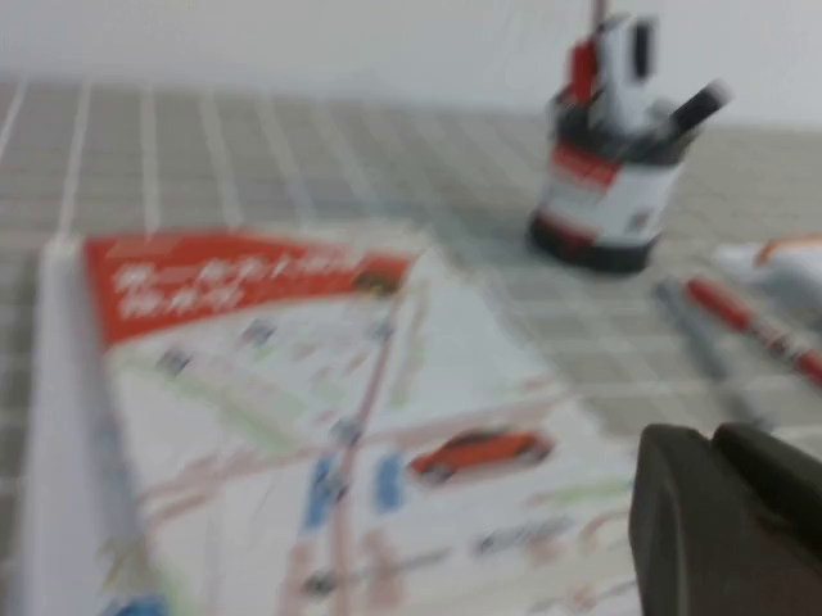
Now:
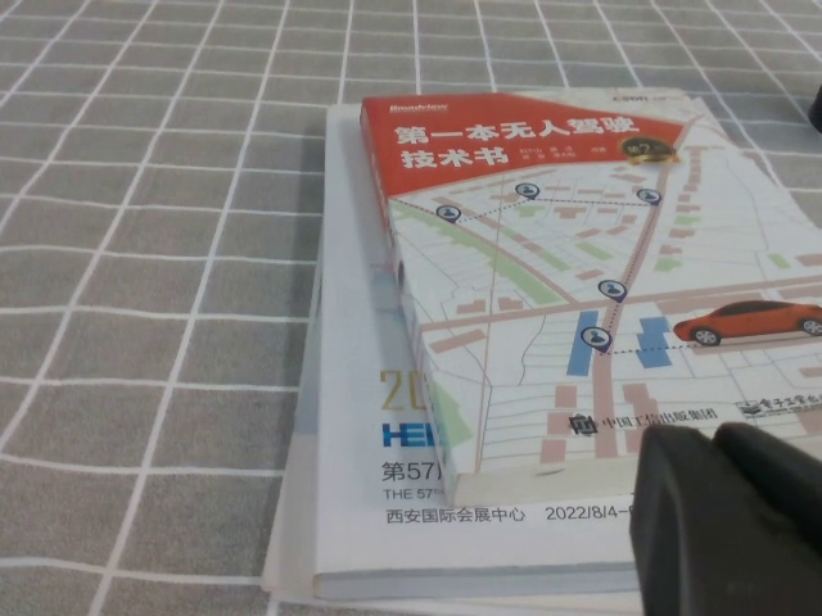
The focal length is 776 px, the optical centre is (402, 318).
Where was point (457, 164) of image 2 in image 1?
[186, 307]
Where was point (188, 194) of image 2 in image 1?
out of view
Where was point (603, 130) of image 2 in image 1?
[336, 265]
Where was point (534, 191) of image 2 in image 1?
[267, 332]
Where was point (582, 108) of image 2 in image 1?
[317, 243]
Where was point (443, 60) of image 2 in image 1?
[180, 191]
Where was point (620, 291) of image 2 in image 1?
[355, 433]
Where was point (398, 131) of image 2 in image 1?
[122, 272]
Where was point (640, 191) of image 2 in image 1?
[372, 325]
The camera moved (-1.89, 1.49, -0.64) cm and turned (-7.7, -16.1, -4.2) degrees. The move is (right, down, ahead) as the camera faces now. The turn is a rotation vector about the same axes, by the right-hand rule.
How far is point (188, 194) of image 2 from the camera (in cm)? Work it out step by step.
Match in image 1: out of view, so can't triangulate
Depth by eye ≈ 39.2 cm
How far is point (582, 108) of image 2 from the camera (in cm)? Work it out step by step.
Match in image 1: (317, 243)
Lens distortion: small
With the camera's turn undone = (317, 243) rotated by (7.7, 16.1, 4.2) degrees = (547, 136)
Shift in x = 547 − 582 = -35 px
Pixels from centre = 547 − 402 = 145 px
Depth = (focal length × move right − pixels from centre × move ahead) / shift = (776 × (-1.89) − 145 × (-0.64)) / (-35) = (-1466.64 − (-92.8)) / (-35) = -1373.84 / (-35) = 39.3 cm
